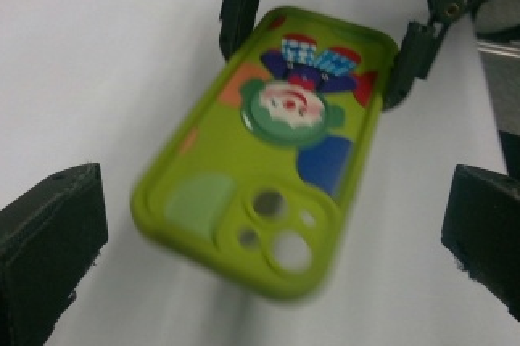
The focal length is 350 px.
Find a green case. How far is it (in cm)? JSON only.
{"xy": [247, 189], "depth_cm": 12.6}
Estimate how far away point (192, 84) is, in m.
0.259
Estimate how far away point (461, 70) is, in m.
0.280
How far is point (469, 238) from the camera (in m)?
0.081
